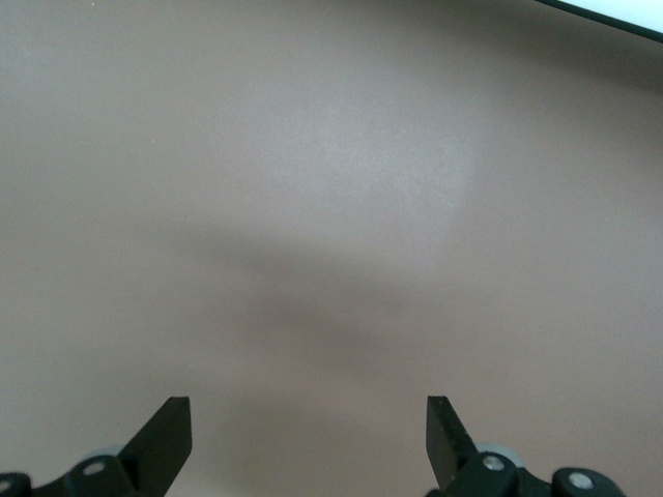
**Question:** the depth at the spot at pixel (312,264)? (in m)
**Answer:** 0.51 m.

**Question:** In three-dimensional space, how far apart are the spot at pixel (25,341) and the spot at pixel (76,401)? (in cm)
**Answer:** 10 cm.

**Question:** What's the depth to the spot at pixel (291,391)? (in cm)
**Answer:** 53 cm.

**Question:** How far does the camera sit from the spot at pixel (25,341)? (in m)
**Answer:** 0.53 m.

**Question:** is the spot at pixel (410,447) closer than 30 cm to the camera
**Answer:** No.

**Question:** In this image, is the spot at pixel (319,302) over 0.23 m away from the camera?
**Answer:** Yes.

